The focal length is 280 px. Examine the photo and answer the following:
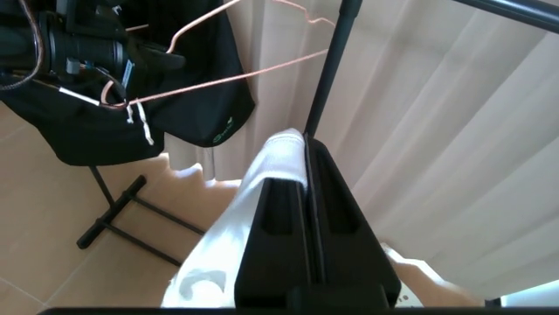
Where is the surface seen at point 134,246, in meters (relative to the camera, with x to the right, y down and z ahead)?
(-0.620, 0.373, 1.216)

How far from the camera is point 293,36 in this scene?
2.701 ft

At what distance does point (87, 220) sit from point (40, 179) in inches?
13.54

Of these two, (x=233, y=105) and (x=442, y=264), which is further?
(x=442, y=264)

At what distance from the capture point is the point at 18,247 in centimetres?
114.5

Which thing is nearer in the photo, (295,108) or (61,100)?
(61,100)

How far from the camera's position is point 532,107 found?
25.50 inches

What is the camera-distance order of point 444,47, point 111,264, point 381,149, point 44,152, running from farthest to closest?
point 44,152
point 111,264
point 381,149
point 444,47

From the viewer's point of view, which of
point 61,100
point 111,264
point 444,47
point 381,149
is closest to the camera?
point 61,100

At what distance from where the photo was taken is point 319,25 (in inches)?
30.63

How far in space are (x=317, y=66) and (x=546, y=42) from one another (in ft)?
1.660

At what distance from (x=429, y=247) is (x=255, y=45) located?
1.036 m

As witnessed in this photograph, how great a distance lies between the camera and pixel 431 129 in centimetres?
80.7

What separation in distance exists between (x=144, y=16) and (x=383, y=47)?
0.564 metres

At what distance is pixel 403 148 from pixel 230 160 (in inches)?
29.14

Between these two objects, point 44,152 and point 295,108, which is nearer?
point 295,108

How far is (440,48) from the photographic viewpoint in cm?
65.9

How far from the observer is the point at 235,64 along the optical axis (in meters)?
0.684

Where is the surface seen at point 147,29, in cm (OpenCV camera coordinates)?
(-24.9, -24.6, 53.6)

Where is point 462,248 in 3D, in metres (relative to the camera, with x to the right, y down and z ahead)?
(0.710, 0.346, 1.094)

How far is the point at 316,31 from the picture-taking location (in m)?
0.791

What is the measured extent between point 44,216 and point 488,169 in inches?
66.75

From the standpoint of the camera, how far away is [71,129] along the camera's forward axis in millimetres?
618
